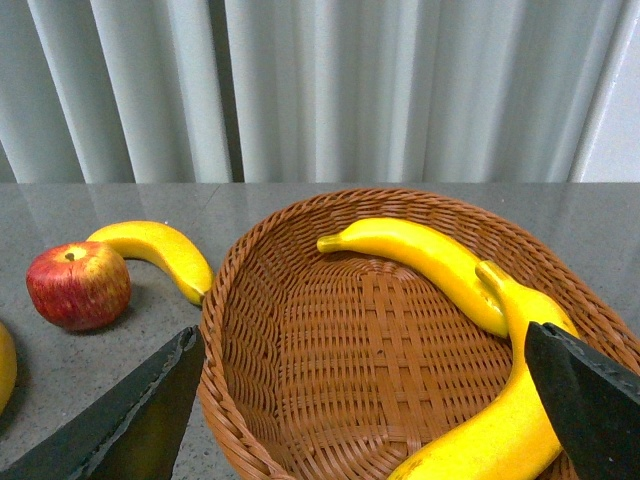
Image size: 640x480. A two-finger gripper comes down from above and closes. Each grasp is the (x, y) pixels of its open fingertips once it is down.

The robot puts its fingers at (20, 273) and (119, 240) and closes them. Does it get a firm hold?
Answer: No

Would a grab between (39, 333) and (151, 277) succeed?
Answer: No

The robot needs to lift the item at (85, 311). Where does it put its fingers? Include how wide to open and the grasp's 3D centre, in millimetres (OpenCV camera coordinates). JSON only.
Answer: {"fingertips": [[19, 304], [137, 267]], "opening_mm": 90, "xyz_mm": [-200, 34, 333]}

